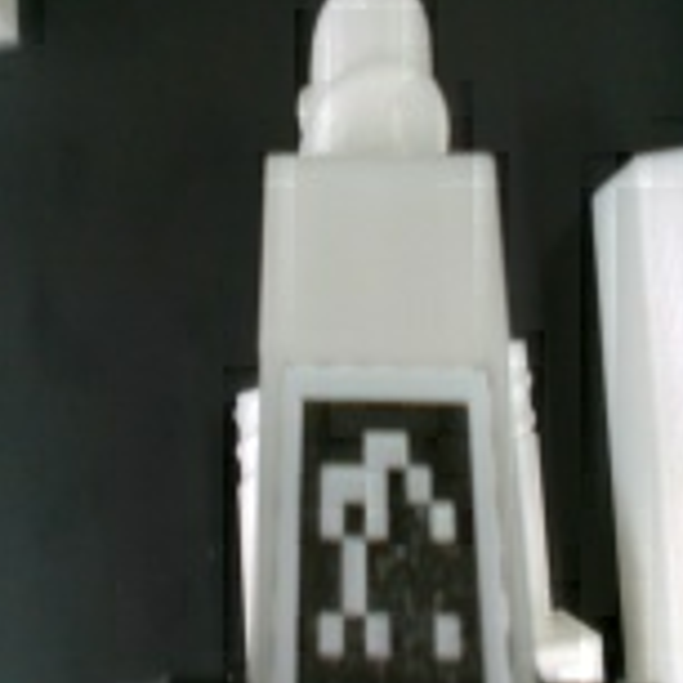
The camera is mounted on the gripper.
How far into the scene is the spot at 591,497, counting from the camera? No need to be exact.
Approximately 0.21 m.

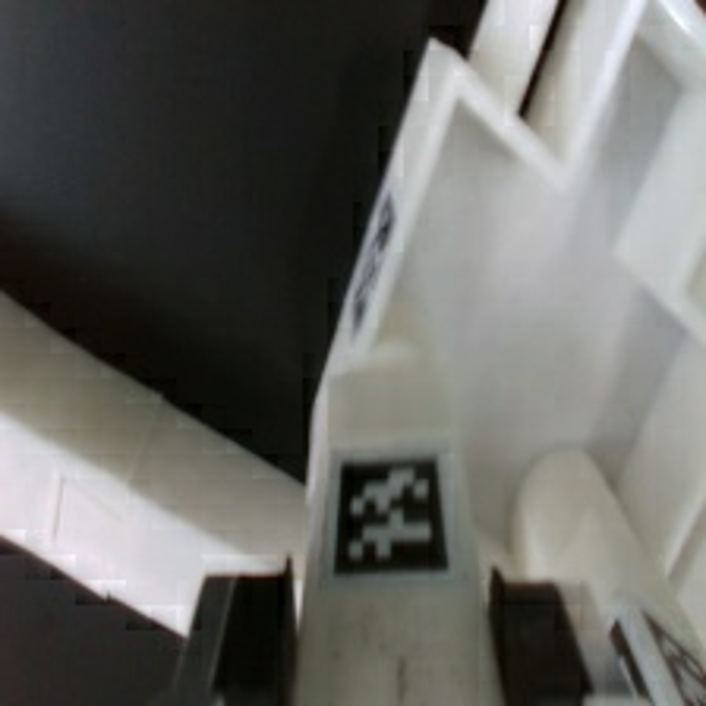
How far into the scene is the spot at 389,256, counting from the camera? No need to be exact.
Approximately 0.12 m.

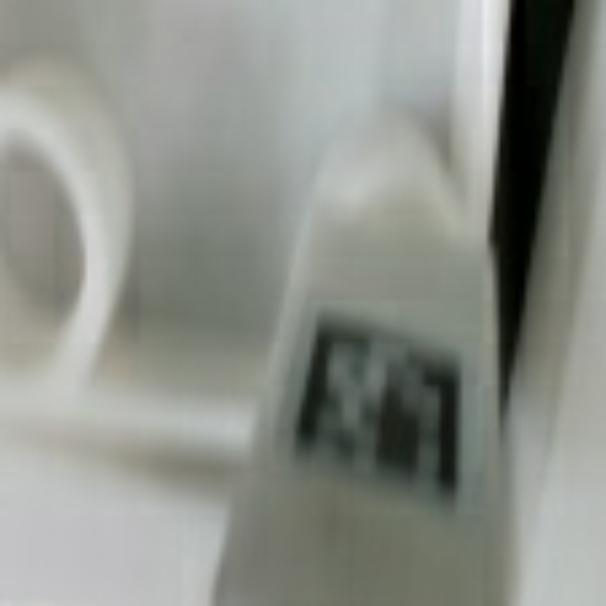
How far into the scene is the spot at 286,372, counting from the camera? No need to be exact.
Approximately 0.11 m.

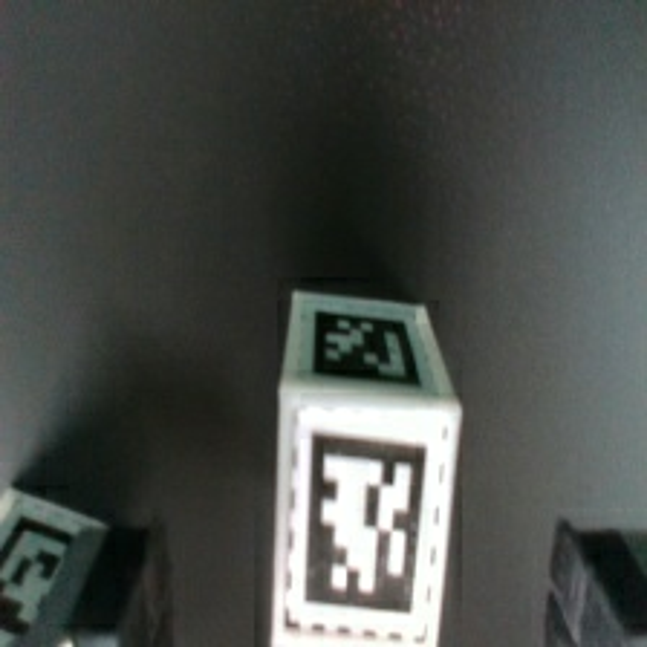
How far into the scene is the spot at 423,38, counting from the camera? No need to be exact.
Approximately 0.10 m.

